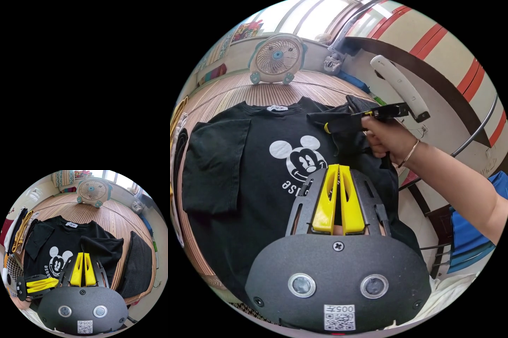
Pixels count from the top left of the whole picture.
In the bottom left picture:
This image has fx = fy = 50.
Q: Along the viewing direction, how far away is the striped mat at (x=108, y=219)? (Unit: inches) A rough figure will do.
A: It's about 11 inches away.
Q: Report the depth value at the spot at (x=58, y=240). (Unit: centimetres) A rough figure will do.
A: The depth is 23 centimetres.
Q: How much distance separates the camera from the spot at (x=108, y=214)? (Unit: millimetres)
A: 299 millimetres, roughly.
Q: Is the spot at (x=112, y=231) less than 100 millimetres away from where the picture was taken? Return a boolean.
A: False
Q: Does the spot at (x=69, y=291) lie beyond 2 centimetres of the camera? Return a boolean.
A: True
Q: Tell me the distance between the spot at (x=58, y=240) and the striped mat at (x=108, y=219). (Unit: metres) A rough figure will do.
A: Somewhere around 0.37 metres.
